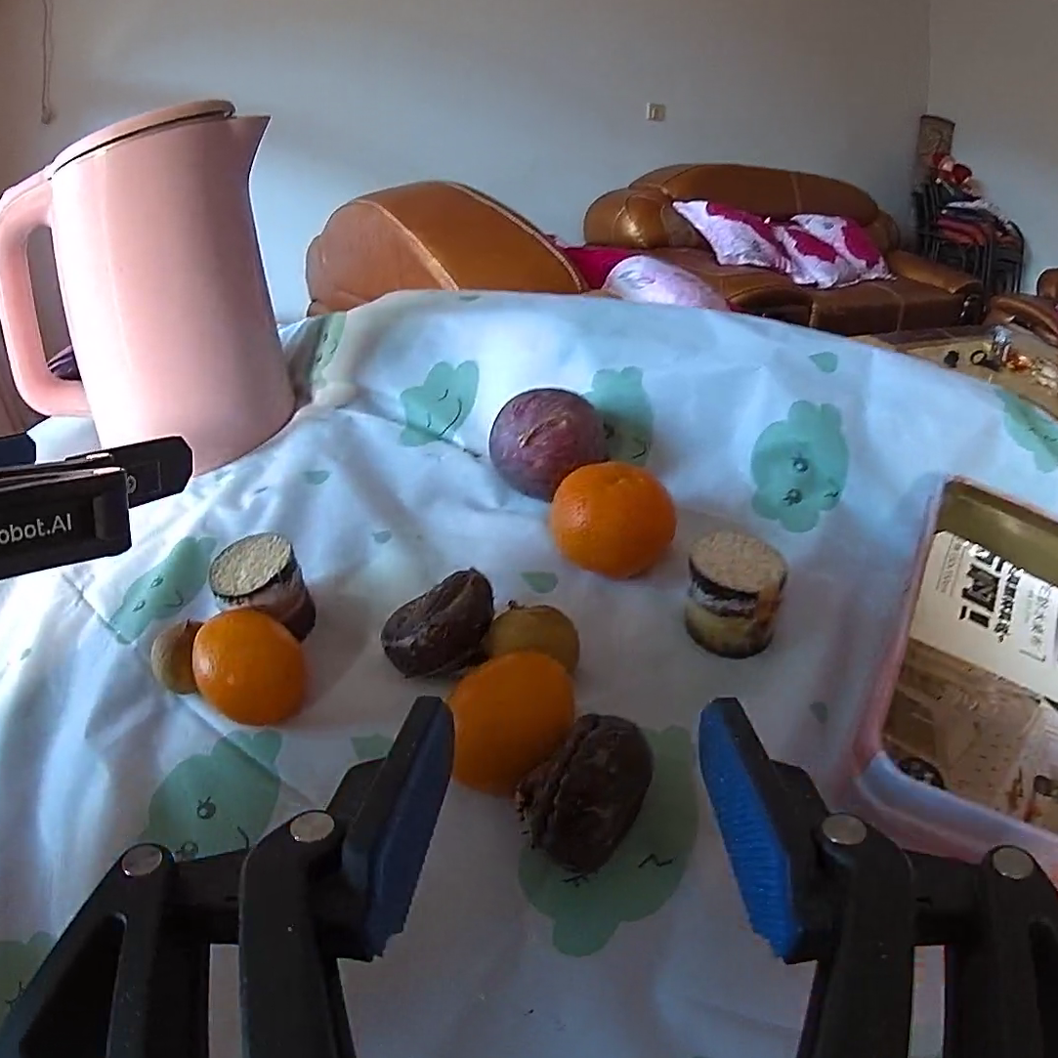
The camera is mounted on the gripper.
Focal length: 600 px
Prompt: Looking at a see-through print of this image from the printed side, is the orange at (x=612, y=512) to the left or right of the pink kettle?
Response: Right.

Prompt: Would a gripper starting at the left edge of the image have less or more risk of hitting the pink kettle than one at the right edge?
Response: More.

